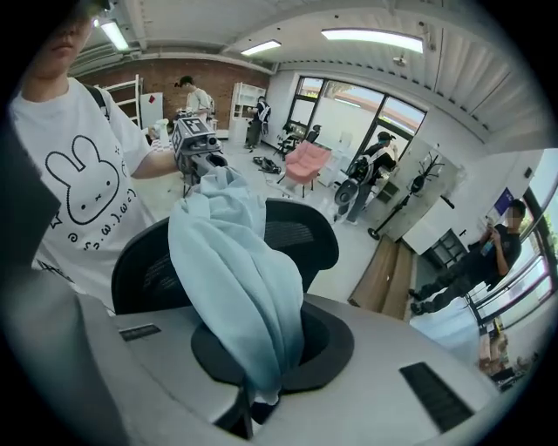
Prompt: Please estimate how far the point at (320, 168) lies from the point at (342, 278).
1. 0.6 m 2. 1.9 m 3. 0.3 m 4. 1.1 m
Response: 2

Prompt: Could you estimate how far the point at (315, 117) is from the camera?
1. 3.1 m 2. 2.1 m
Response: 1

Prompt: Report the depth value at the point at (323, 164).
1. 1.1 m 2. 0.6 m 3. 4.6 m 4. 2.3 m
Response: 4

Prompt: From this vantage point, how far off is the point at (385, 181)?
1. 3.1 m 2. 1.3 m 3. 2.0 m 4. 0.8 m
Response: 3

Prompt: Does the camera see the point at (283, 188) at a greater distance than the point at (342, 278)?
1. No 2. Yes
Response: 2

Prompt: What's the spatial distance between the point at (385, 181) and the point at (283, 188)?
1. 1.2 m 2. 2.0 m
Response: 2

